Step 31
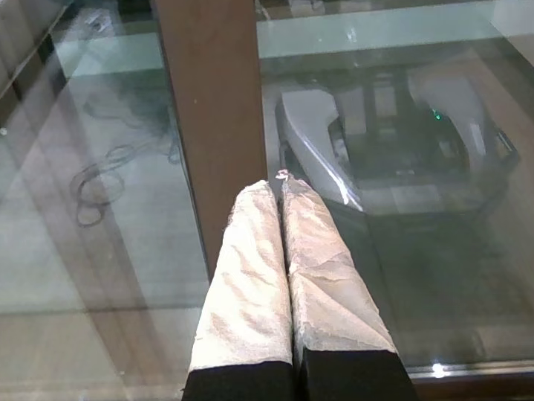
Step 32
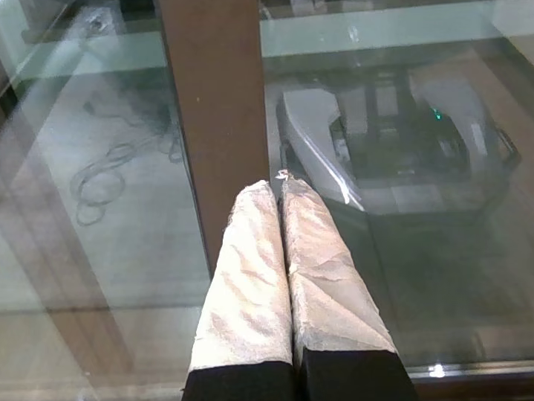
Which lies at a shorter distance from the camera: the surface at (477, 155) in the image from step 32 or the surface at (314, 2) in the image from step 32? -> Pretty sure it's the surface at (314, 2) in the image from step 32.
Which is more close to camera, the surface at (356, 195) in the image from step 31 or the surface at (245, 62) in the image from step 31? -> It looks like the surface at (245, 62) in the image from step 31 is nearer.
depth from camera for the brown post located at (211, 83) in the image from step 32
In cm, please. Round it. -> Around 46 cm.
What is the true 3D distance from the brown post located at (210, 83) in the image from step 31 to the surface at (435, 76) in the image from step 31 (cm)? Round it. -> About 24 cm apart.
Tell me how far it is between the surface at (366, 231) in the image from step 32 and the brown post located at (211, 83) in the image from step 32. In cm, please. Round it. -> It's about 33 cm.
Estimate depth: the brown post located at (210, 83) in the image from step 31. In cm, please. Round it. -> Roughly 46 cm from the viewpoint.
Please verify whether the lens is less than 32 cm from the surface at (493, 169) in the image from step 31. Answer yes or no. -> no
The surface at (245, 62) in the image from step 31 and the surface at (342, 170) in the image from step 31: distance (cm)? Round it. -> Approximately 21 cm.
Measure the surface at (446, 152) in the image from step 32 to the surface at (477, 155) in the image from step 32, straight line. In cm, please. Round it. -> About 4 cm.
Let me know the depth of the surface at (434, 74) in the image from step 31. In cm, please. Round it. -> It's roughly 52 cm from the lens.
